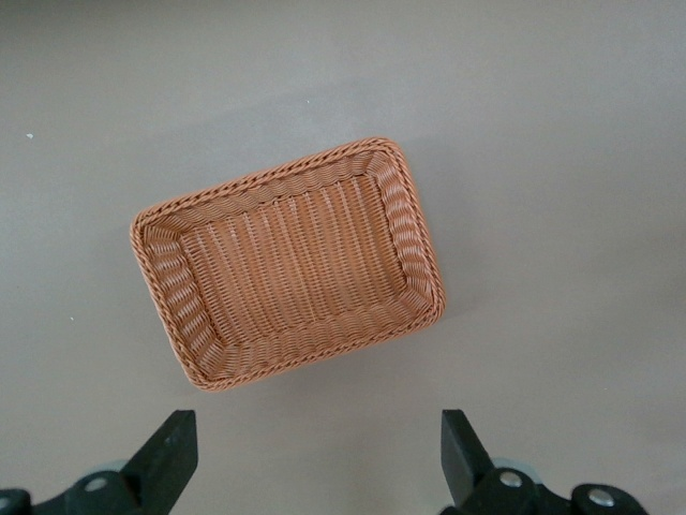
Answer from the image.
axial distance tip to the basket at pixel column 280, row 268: 15.7 inches.
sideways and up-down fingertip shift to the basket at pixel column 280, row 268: Left 3.1 inches and up 0.7 inches.
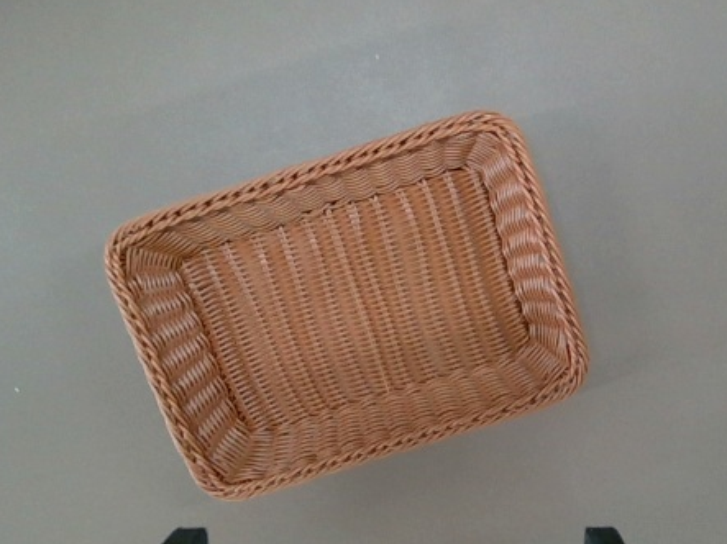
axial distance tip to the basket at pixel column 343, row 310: 15.8 inches.
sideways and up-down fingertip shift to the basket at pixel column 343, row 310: Left 2.9 inches and up 0.8 inches.
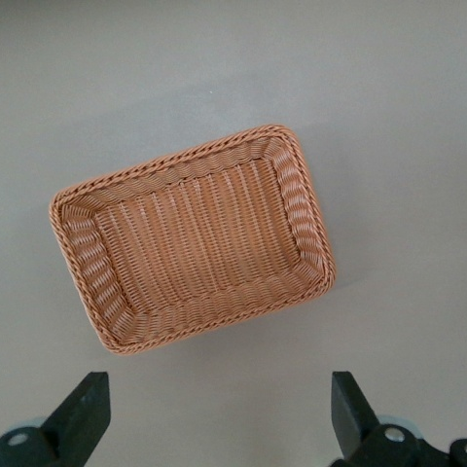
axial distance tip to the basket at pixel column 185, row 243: 15.7 inches.
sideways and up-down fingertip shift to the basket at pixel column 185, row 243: Left 3.1 inches and up 0.7 inches.
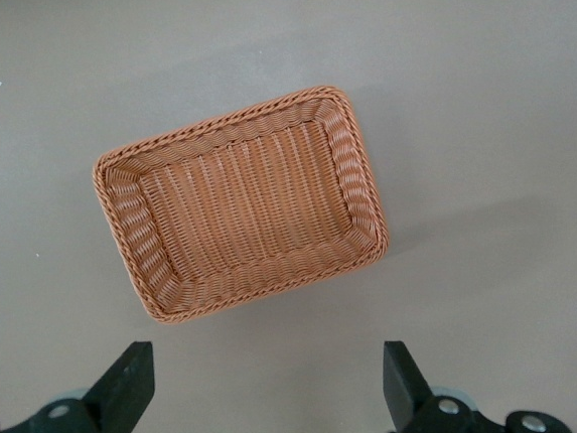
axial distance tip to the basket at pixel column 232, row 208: 15.7 inches.
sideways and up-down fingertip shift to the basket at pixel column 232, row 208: Left 3.1 inches and up 0.7 inches.
